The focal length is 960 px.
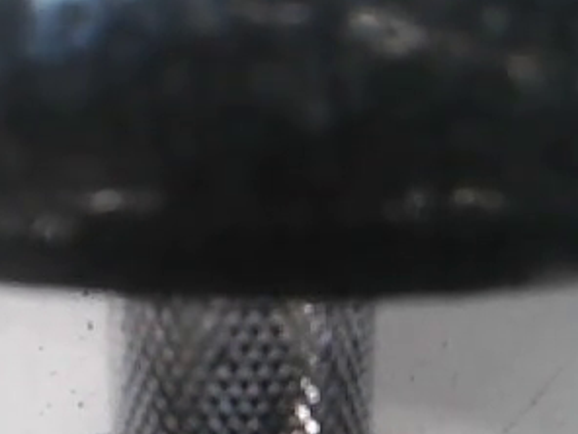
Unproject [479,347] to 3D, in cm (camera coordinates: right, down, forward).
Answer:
(2.9, 2.0, 14.7)

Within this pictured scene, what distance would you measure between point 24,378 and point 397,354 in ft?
0.206

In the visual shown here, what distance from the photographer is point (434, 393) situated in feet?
0.486

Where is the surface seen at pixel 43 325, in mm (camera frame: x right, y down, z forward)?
(-41, 18, 159)

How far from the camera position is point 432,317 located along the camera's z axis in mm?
147

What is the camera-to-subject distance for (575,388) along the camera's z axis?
0.145 metres

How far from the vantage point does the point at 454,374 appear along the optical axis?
148 mm

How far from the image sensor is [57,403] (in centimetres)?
16.0

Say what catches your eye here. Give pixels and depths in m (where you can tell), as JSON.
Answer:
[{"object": "disc", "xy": [227, 116]}, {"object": "knurled bar", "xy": [245, 411], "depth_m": 0.083}]

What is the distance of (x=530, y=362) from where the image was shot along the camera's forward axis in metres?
0.146

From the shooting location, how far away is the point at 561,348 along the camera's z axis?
145 mm

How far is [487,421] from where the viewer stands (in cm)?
14.7
